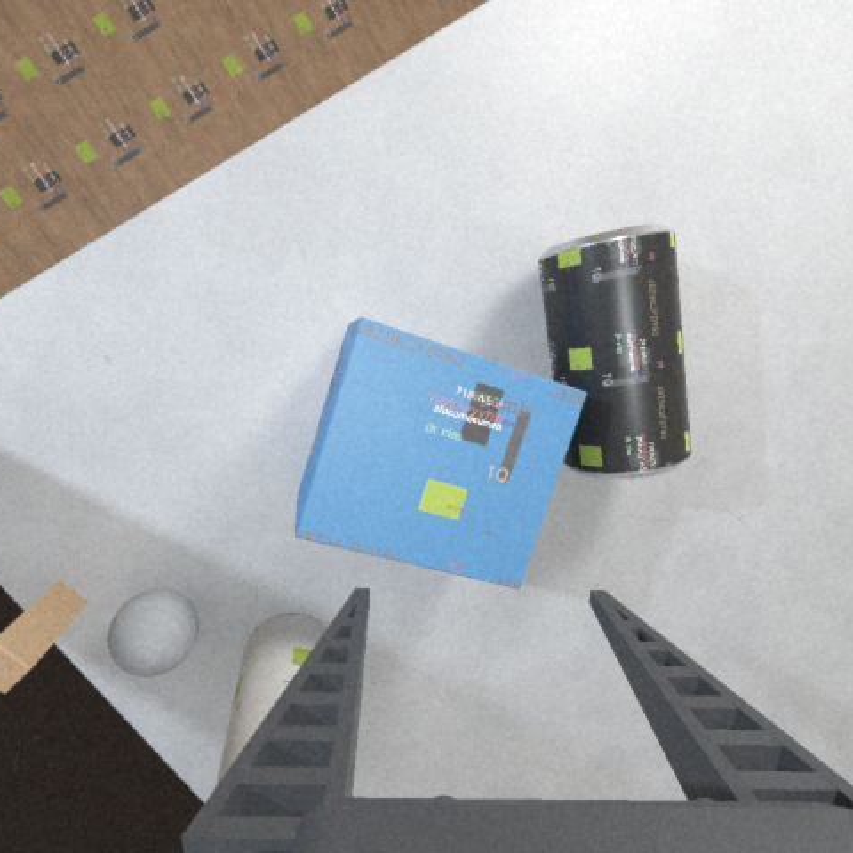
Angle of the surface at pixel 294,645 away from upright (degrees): 0°
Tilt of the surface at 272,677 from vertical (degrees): 0°
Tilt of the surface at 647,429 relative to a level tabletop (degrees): 11°
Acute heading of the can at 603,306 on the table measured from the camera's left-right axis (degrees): 80°
